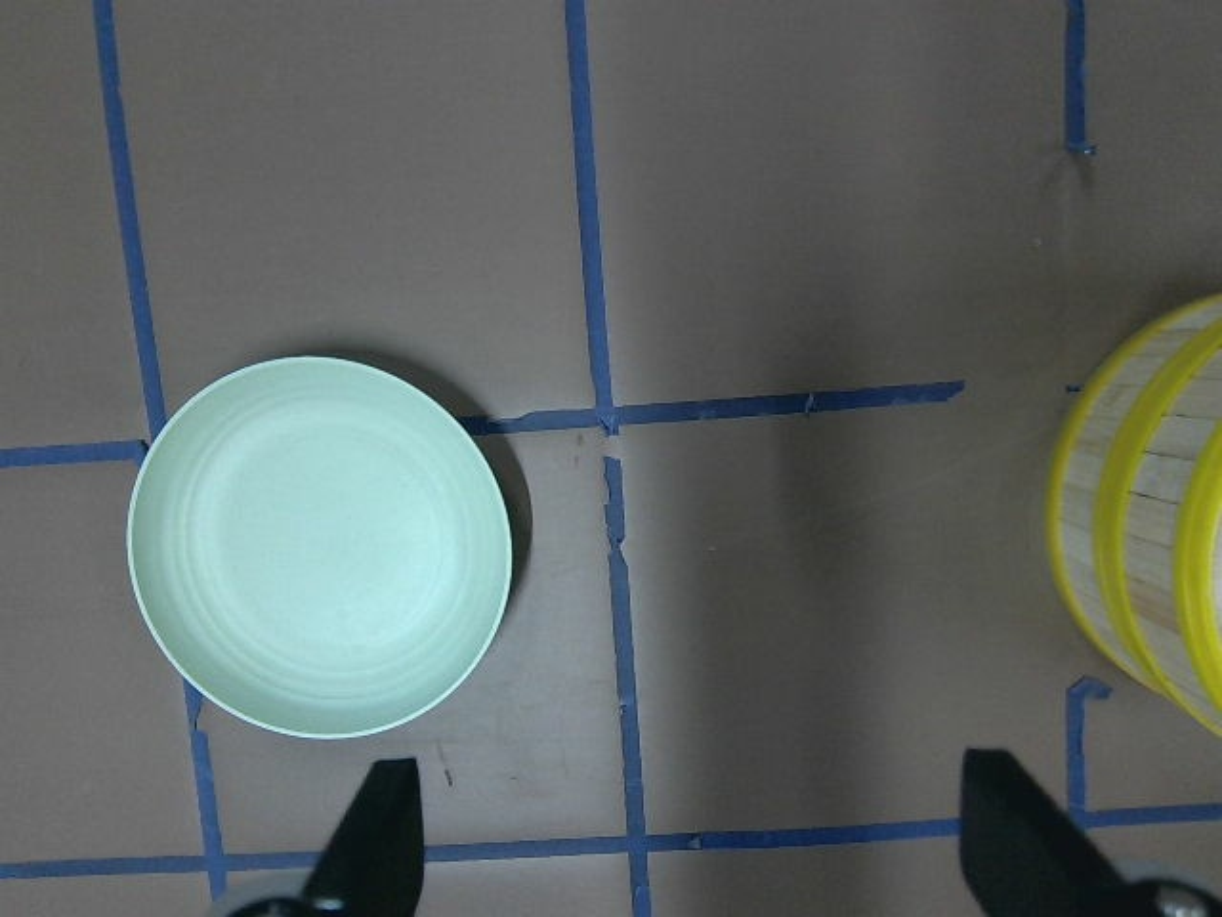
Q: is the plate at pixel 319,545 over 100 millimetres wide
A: Yes.
